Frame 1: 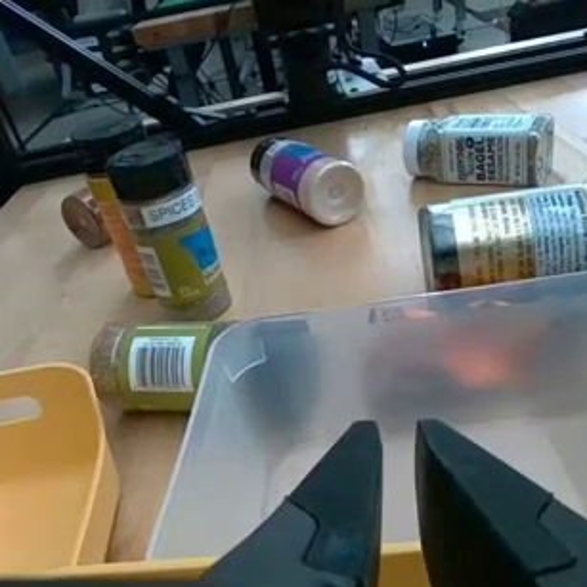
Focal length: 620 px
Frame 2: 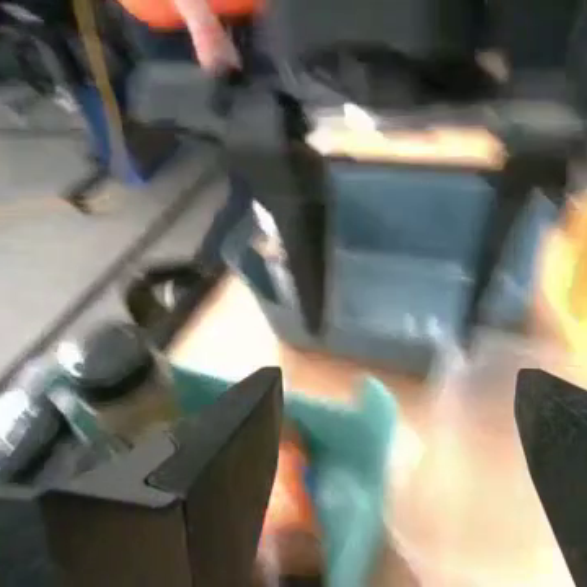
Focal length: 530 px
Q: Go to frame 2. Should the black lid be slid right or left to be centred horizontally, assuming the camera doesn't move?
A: right
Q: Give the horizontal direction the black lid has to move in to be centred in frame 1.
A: right
